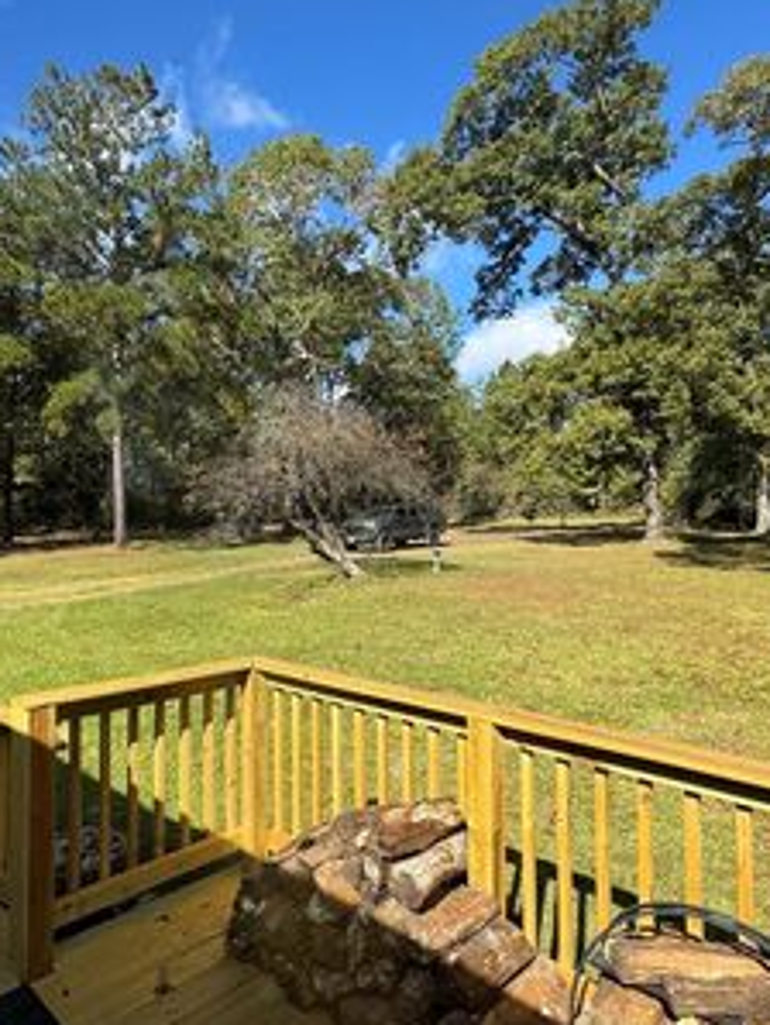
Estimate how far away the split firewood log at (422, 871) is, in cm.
234.8
